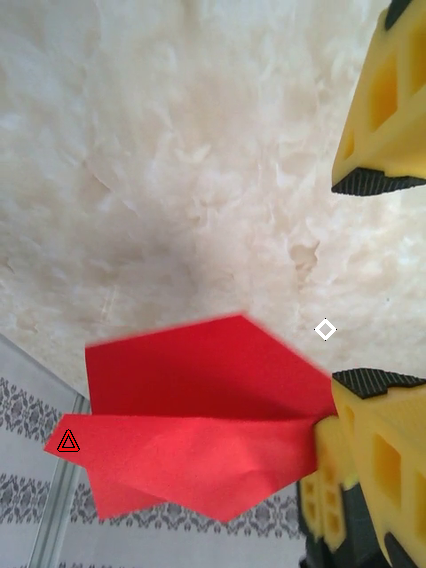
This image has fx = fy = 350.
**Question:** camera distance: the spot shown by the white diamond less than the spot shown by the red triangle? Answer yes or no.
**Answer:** no

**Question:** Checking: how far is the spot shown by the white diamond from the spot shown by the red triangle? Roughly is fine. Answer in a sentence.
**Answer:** It's about 363 mm.

